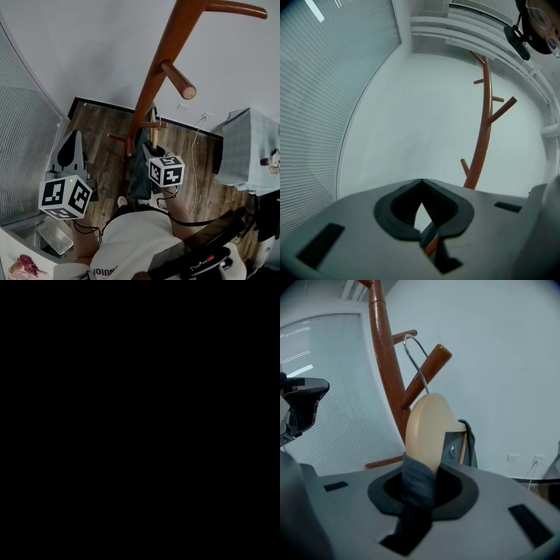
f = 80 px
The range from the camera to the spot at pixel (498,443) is 49.3 centimeters.
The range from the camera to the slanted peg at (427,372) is 7.3 centimeters.
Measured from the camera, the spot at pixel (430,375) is 7.4 centimeters away.
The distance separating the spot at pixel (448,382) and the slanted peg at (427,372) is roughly 57.2 centimeters.
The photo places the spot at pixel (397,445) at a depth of 91.2 centimeters.
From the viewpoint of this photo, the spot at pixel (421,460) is 7.5 centimeters away.
